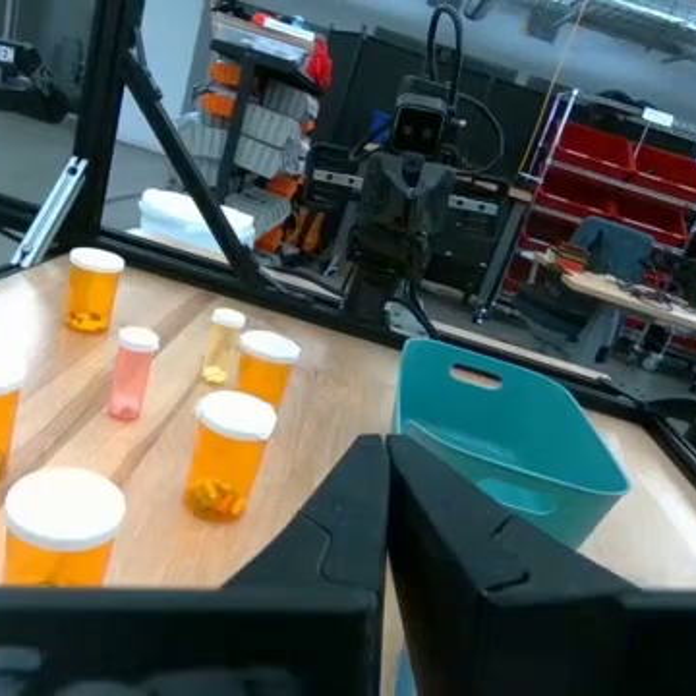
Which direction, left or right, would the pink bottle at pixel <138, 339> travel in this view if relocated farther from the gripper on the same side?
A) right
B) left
B
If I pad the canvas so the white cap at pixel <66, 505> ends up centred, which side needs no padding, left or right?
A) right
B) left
A
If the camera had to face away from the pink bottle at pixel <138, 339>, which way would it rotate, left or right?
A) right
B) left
A
